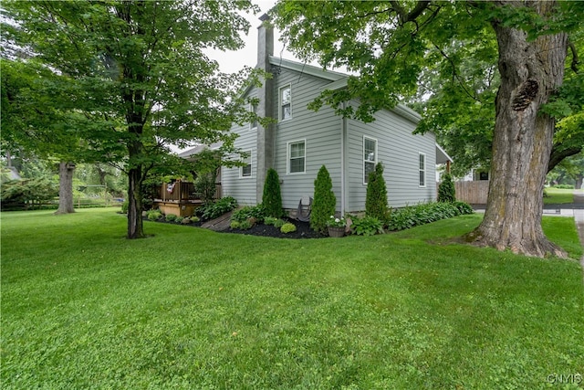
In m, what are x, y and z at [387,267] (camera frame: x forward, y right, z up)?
(3.99, 1.49, -1.12)

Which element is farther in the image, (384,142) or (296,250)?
(384,142)

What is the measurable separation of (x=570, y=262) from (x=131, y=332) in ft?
19.8

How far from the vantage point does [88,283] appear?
356cm

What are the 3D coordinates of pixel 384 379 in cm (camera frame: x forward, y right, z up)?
(171, 62, -124)

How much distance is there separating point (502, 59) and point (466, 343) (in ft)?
16.8

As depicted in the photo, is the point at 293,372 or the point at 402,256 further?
the point at 402,256

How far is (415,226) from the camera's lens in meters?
8.34

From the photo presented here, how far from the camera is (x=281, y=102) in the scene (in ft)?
33.2

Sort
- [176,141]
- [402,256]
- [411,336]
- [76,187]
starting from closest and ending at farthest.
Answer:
[411,336] → [402,256] → [176,141] → [76,187]

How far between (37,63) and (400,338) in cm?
789

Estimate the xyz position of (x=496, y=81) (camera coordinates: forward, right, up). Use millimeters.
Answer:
(16250, 13020, 7191)

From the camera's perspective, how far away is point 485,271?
3.66 meters

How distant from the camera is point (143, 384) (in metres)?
1.71

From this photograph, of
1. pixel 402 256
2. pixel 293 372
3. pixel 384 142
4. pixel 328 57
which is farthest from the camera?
pixel 384 142

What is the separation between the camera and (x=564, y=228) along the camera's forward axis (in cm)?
673

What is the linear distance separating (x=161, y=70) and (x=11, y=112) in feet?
9.32

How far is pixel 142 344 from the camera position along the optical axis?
213cm

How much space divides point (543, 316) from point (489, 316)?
507 mm

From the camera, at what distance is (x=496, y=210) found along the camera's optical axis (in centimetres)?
477

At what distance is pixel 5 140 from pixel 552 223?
13826 millimetres

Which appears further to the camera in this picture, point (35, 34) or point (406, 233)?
point (406, 233)

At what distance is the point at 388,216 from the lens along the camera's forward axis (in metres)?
7.66
